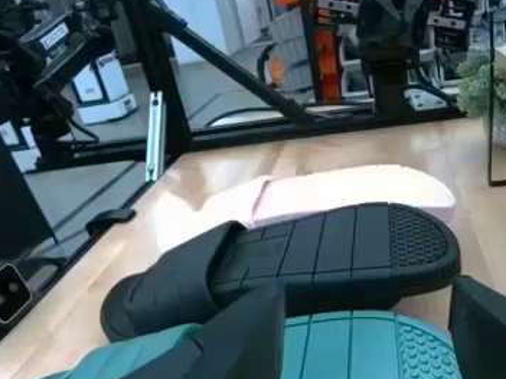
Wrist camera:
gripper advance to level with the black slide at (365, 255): 17.6 cm
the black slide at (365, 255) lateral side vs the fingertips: Right
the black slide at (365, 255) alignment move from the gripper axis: Right 1.8 cm, then down 7.3 cm
